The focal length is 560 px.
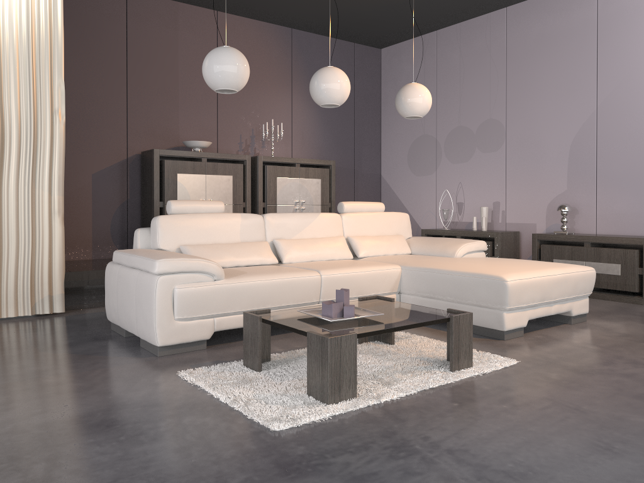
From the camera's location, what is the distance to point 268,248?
3978 millimetres

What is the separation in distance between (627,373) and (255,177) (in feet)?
14.0

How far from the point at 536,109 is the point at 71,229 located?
4817mm

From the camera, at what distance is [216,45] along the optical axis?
20.4 ft

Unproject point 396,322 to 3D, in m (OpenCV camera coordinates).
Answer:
(0.34, 0.50, 2.57)

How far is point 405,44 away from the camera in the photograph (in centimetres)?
732

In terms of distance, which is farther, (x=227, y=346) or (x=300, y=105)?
(x=300, y=105)

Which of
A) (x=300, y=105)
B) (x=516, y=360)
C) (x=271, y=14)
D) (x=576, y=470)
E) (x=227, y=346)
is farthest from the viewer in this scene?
(x=300, y=105)

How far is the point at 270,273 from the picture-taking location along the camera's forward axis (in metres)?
3.41

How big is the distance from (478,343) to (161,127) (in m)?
4.01

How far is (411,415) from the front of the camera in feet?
7.05

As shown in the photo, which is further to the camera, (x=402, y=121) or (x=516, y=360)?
(x=402, y=121)

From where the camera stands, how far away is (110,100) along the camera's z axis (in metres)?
5.52

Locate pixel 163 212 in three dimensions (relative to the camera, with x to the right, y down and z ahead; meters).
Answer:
(-1.55, -0.01, 5.46)

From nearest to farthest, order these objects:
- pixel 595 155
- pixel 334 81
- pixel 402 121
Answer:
pixel 334 81
pixel 595 155
pixel 402 121

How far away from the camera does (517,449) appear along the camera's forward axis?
6.06 ft

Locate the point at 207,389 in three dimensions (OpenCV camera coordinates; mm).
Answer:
(-503, 770, 2443)

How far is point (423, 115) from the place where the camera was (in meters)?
4.64

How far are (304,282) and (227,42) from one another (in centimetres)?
379

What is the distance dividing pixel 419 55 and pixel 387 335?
15.9 feet

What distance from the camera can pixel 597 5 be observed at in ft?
17.4

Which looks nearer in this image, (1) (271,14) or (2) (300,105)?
(1) (271,14)

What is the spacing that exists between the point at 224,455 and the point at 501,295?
2099mm
